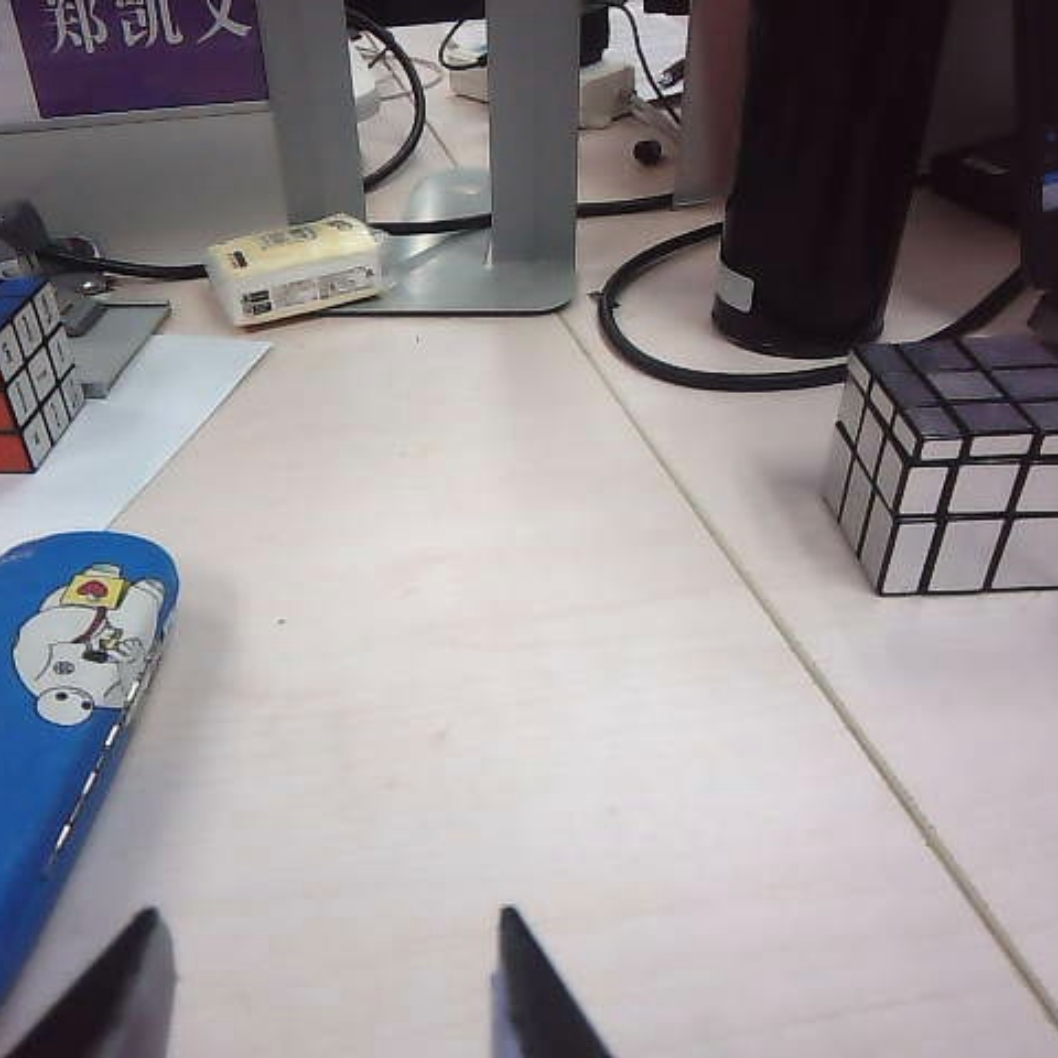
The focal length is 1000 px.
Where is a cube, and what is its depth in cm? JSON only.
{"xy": [970, 461], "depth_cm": 28.3}
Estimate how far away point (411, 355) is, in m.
0.464
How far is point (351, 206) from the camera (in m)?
0.544
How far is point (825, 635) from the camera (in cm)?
29.8
